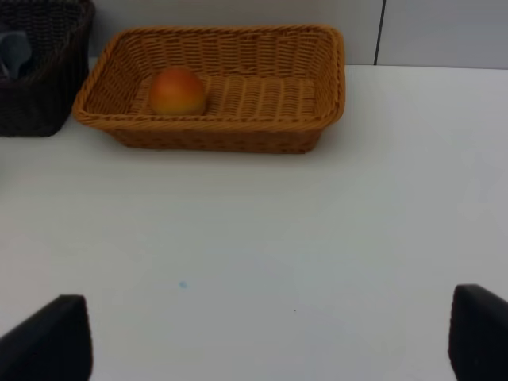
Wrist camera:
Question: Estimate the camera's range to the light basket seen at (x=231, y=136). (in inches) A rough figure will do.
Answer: roughly 21in

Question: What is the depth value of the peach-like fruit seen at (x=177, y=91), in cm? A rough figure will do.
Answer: roughly 56cm

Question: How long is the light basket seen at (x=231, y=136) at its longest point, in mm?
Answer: roughly 300mm

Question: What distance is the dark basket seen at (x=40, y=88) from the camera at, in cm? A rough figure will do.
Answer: roughly 54cm

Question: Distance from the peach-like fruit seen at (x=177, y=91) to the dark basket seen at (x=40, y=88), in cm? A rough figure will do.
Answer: roughly 15cm

